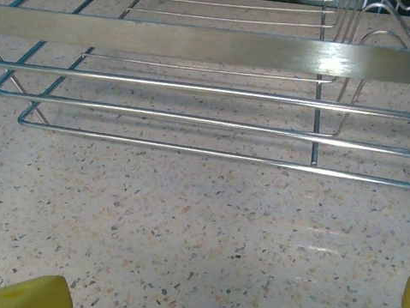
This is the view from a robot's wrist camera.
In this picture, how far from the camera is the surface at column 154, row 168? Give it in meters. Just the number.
0.231
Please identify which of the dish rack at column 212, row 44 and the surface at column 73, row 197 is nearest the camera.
dish rack at column 212, row 44
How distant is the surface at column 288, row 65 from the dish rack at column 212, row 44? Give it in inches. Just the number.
1.4
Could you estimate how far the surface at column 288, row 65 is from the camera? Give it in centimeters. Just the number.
14.7
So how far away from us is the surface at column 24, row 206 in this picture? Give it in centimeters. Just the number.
21.4
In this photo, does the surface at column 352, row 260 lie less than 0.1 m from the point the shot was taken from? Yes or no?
no
